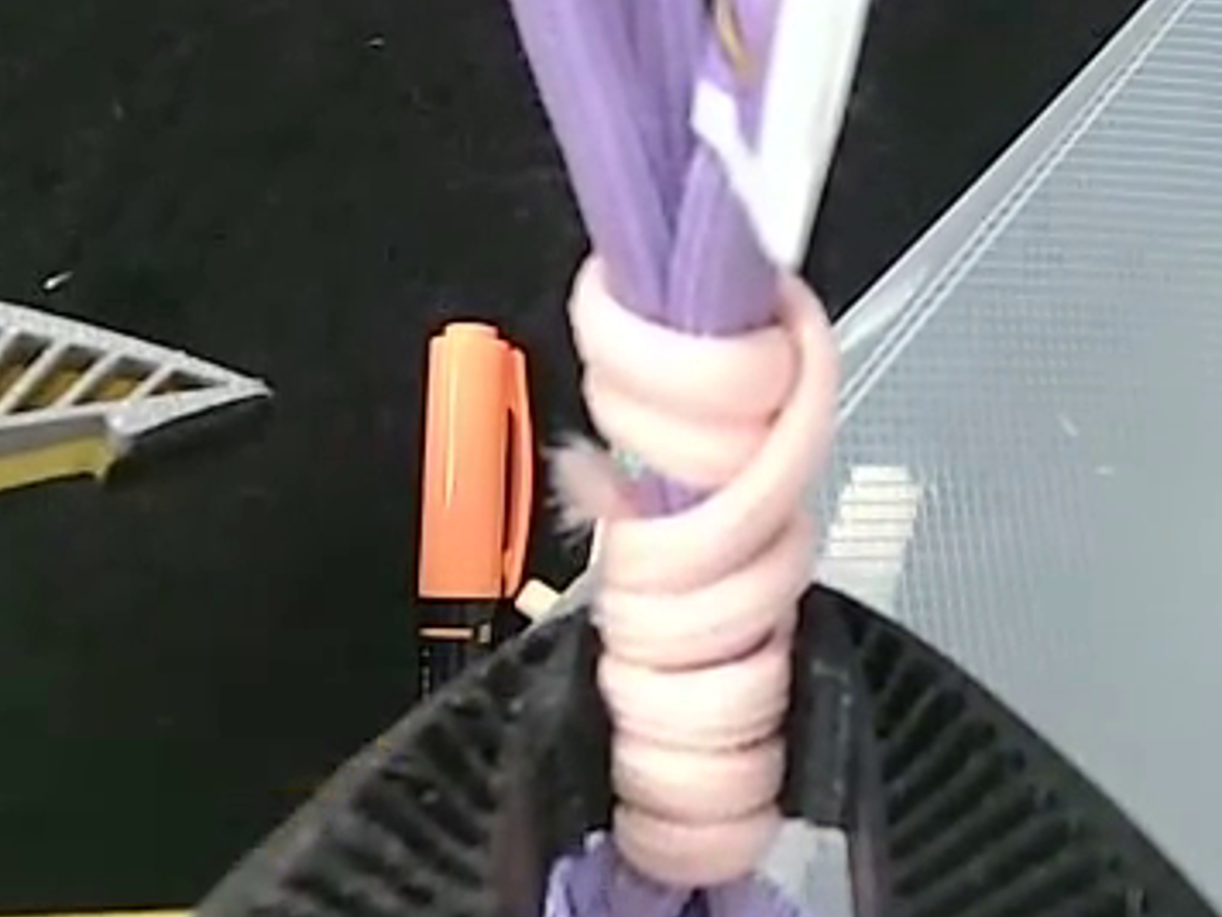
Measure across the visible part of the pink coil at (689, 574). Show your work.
True span: about 1.2 cm
Endpoints: (596, 572), (809, 577)
Apparent span = sqrt((809 - 596)^2 + (577 - 572)^2) = 213 px
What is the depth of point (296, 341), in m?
0.239
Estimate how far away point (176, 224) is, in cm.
23.8
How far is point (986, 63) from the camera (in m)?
0.253
